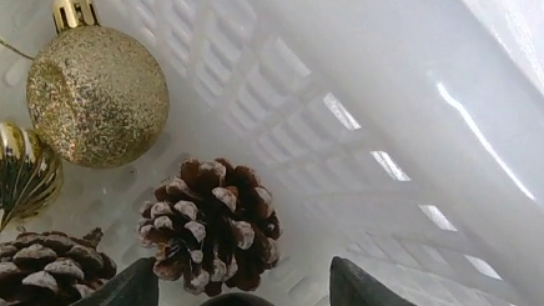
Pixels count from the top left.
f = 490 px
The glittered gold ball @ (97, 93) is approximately 3.6 centimeters in width.
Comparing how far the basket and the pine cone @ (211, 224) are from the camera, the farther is the pine cone.
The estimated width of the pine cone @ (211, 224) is 3.8 centimeters.
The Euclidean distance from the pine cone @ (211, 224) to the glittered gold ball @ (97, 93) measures 4.3 centimeters.
